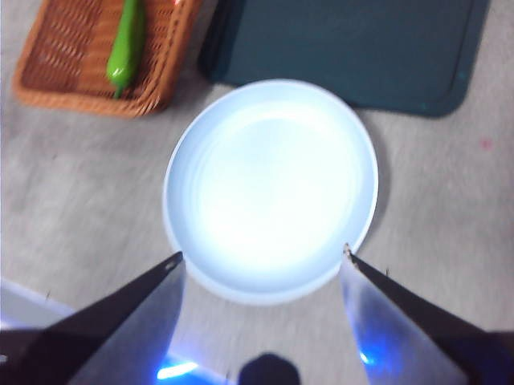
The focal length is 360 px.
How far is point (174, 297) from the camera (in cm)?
11.3
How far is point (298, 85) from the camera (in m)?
0.331
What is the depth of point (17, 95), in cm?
37.8
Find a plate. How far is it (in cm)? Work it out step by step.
Position in the image: (271, 178)
Edges: (189, 271), (351, 110)
Apparent span = sqrt((351 - 189)^2 + (271 - 110)^2) = 228 px
Real span: about 20.6 cm
Depth = focal length * real span / apparent span = 360 * 20.6 / 228 = 32.5 cm
